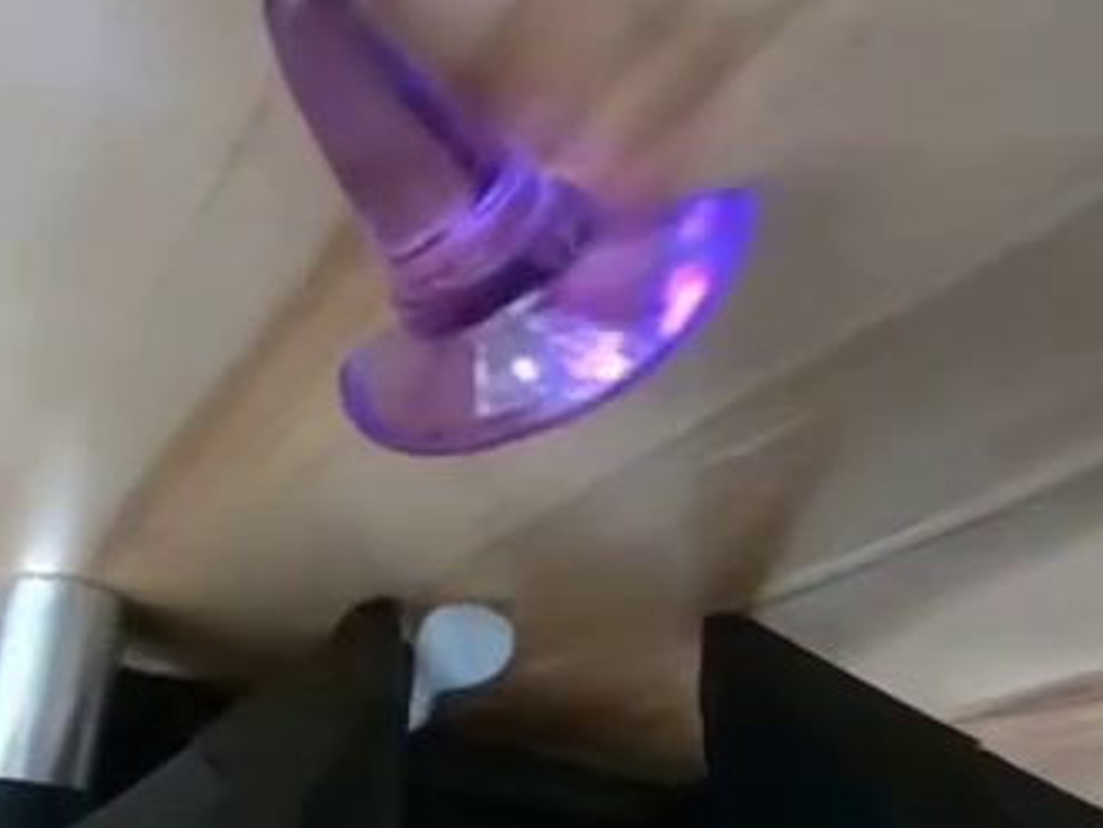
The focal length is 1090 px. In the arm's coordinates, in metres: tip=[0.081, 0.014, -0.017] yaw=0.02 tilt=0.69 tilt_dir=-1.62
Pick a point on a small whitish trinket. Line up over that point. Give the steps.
Small whitish trinket: pixel (460, 648)
Spot straight below the gripper: (570, 652)
Offset right in the image ≈ -0.011 m
Offset up in the image ≈ 0.005 m
Image right, in the arm's axes = (cos(yaw), sin(yaw)) = (cos(0.02), sin(0.02)) = (1.000, 0.020)
Image up, in the arm's axes = (-sin(yaw), cos(yaw)) = (-0.020, 1.000)
Move = offset right × image right + offset up × image up = -0.011 × (1.000, 0.020) + 0.005 × (-0.020, 1.000) = (-0.011, 0.005) m
Target = tip + move = (0.081, 0.014) + (-0.011, 0.005) = (0.070, 0.019) m
Distance to move = √((-0.011)² + 0.005²) = 0.012 m
Lined up to begin with (within 0.02 m)? 0.012 < 0.02, so yes
